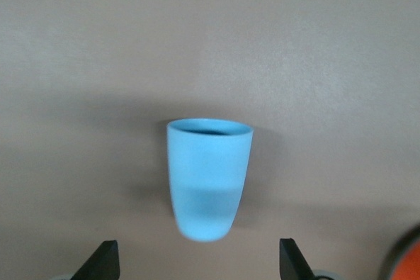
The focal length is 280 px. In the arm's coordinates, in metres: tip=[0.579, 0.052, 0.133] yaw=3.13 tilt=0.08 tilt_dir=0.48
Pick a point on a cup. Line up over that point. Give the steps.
Cup: at (207, 187)
Where the gripper would land: (210, 199)
Gap right in the picture ≈ -0.002 m
Gap up in the picture ≈ 0.012 m
Picture right, in the arm's axes = (cos(yaw), sin(yaw)) = (cos(3.13), sin(3.13)) = (-1.000, 0.012)
Picture up, in the arm's axes = (-sin(yaw), cos(yaw)) = (-0.012, -1.000)
Move = gap right × picture right + gap up × picture up = -0.002 × (-1.000, 0.012) + 0.012 × (-0.012, -1.000) = (0.002, -0.012) m
New position = tip + move = (0.579, 0.052) + (0.002, -0.012) = (0.581, 0.040) m
Distance to move = √(0.002² + (-0.012)²) = 0.012 m
Lined up already (within 0.02 m)? 0.012 < 0.02, so yes
